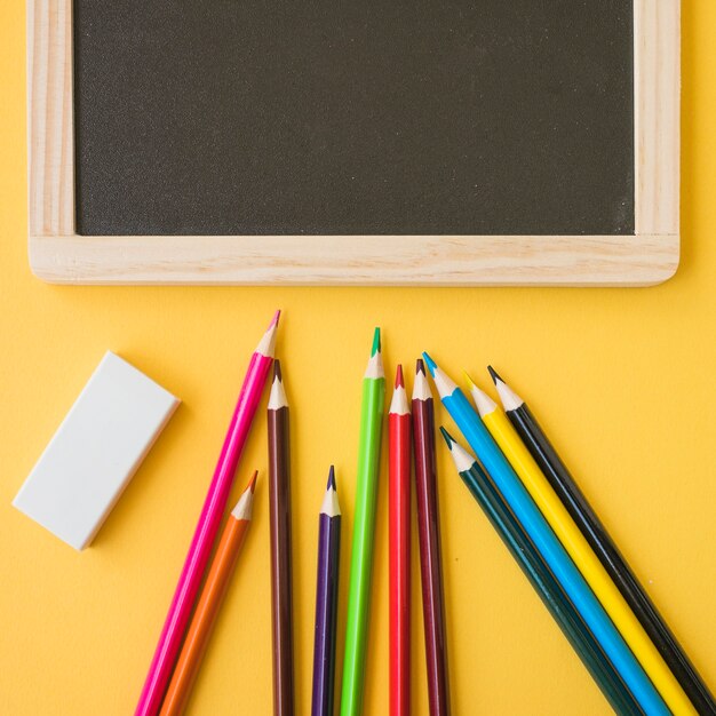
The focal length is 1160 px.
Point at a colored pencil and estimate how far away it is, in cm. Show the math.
Pixel: (208, 603)
Endpoints: (169, 715), (256, 472)
Size in pixels = √((256 - 169)² + (715 - 472)²) = 258 px
Actual size ≈ 8.3 cm
Distance = focal length × actual size / size in pixels = 1160 × 8.3 / 258 = 37.3 cm
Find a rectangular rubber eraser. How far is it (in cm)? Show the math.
Pixel: (95, 452)
Endpoints: (49, 530), (143, 374)
Size in pixels = √((143 - 49)² + (530 - 374)²) = 182 px
Actual size ≈ 5.9 cm
Distance = focal length × actual size / size in pixels = 1160 × 5.9 / 182 = 37.6 cm
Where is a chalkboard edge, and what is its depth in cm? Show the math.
Pixel: (359, 262)
Endpoints: (30, 257), (675, 262)
Size in pixels = √((675 - 30)² + (262 - 257)²) = 645 px
Actual size ≈ 20.8 cm
Distance = focal length × actual size / size in pixels = 1160 × 20.8 / 645 = 37.4 cm
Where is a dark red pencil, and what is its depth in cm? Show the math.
Pixel: (430, 542)
Endpoints: (420, 360), (440, 714)
Size in pixels = √((440 - 420)² + (714 - 360)²) = 355 px
Actual size ≈ 11.4 cm
Distance = focal length × actual size / size in pixels = 1160 × 11.4 / 355 = 37.3 cm
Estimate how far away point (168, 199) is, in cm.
37.7
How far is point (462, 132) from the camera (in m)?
0.375
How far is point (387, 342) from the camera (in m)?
0.387
